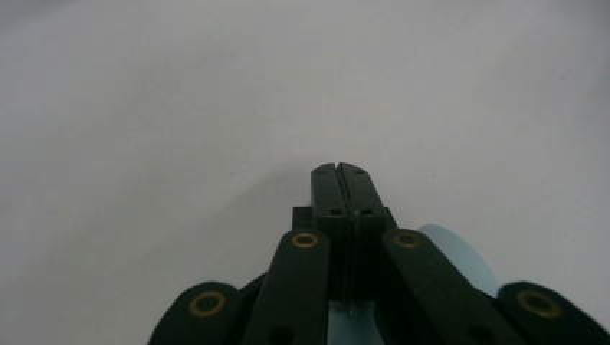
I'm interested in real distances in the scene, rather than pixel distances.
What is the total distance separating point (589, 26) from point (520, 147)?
0.105 m

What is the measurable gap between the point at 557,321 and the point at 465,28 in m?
0.155

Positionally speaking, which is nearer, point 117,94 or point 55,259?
point 55,259

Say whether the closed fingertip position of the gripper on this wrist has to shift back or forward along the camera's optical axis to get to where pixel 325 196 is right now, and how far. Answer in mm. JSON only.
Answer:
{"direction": "back", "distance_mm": 32}

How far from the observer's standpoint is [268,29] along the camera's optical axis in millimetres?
141

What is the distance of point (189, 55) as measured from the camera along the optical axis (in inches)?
5.10

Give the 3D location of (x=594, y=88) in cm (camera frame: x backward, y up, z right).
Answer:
(-15.6, 4.2, 14.6)

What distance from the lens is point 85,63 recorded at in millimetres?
121

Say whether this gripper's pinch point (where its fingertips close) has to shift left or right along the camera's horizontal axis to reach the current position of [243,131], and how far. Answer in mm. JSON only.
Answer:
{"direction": "left", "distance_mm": 34}

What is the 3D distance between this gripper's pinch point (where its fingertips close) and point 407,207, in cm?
2.9

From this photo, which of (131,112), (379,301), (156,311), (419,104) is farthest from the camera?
(419,104)

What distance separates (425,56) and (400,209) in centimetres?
8.0

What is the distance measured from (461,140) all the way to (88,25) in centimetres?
16.3

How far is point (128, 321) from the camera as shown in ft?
0.294

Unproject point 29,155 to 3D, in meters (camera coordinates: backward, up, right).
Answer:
(-0.104, 0.005, -0.092)

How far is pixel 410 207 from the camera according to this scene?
116 millimetres

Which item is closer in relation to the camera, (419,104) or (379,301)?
(379,301)

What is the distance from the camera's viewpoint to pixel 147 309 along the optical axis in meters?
0.091

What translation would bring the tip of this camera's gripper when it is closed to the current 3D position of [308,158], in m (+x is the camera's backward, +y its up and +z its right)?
(-0.006, 0.012, -0.009)

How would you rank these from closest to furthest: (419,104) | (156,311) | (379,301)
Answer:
(379,301) → (156,311) → (419,104)

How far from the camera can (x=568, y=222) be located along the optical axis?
12.3 centimetres

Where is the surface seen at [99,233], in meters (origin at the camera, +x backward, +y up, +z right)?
(-0.098, -0.019, -0.064)

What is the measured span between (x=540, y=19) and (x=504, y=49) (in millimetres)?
39

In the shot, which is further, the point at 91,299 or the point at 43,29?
the point at 43,29

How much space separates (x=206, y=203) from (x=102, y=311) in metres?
0.042

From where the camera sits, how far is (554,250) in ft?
0.385

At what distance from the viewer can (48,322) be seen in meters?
0.087
